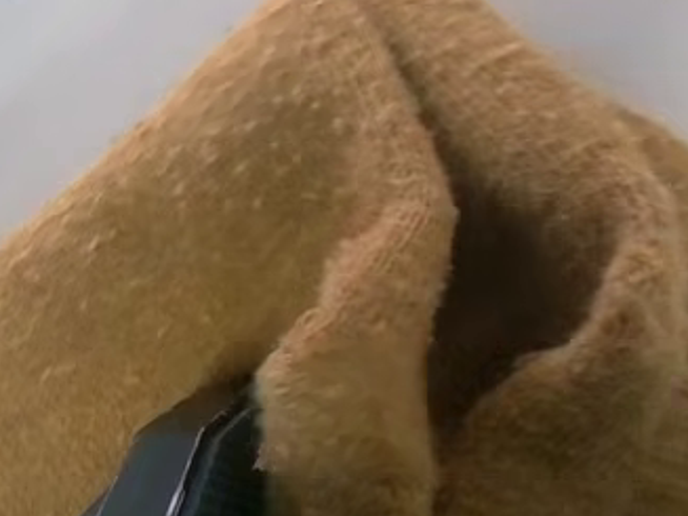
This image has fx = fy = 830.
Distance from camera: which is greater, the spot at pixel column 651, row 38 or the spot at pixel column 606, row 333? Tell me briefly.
My answer is the spot at pixel column 651, row 38.
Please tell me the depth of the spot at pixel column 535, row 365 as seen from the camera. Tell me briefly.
Depth: 7.7 cm.
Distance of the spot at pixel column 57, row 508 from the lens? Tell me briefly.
Looks like 9.4 cm.
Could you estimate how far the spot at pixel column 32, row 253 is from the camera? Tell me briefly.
It's 10.0 cm away.
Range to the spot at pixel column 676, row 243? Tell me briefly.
About 7.7 cm from the camera.
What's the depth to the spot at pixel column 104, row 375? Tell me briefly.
Its depth is about 9.6 cm.
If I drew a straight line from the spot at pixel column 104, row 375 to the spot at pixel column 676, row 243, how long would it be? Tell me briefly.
Roughly 6.4 cm in a straight line.
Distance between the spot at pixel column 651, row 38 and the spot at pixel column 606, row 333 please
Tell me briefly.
It's about 6.5 cm.
